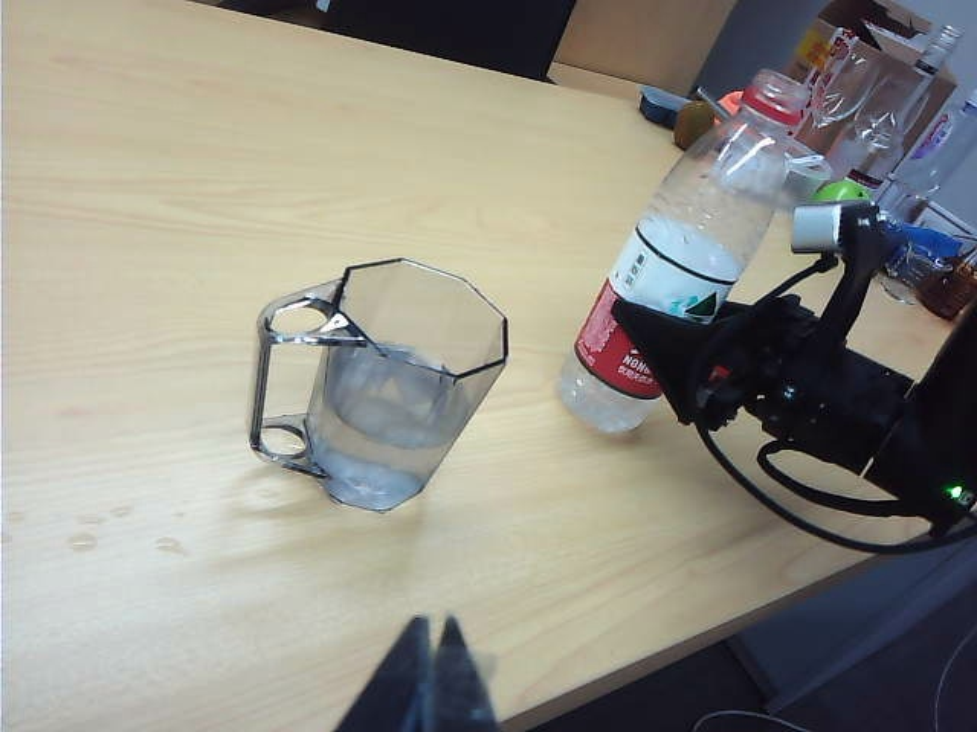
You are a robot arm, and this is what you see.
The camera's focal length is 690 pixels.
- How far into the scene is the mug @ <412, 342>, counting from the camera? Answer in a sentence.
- I'd estimate 344 millimetres.
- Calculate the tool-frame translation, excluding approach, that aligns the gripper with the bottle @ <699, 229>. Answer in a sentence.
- It's 115 millimetres right and 39 millimetres down in the gripper's frame.
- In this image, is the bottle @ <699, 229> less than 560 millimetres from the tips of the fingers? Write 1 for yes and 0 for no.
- 1
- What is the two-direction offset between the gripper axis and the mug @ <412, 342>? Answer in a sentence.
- The sideways and vertical offset from the gripper's axis to the mug @ <412, 342> is 37 millimetres left and 76 millimetres down.
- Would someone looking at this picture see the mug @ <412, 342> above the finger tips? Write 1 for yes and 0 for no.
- 1.
